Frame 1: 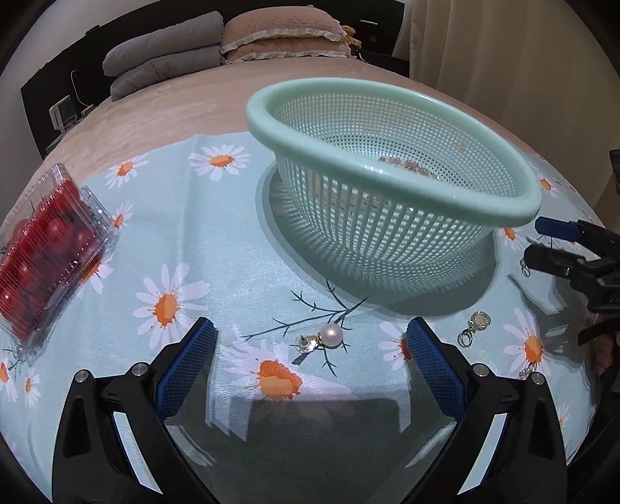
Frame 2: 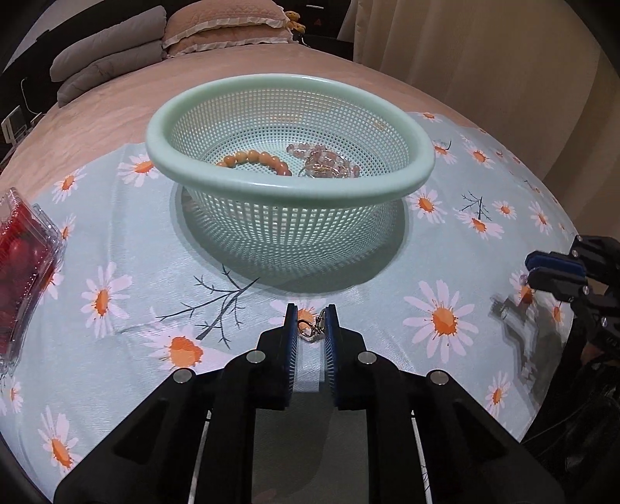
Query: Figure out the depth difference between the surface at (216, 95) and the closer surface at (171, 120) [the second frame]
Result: 0.046 m.
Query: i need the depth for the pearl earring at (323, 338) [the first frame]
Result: 0.117 m.
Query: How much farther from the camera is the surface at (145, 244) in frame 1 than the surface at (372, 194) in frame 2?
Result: 0.048 m.
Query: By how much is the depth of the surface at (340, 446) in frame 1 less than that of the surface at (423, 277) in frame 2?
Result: 0.091 m.
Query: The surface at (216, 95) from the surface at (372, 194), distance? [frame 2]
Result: 0.188 m.
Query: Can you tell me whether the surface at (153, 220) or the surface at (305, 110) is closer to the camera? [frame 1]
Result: The surface at (153, 220).
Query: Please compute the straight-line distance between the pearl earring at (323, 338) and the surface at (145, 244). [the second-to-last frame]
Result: 0.140 m.
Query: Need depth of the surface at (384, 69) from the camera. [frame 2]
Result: 1.129 m.
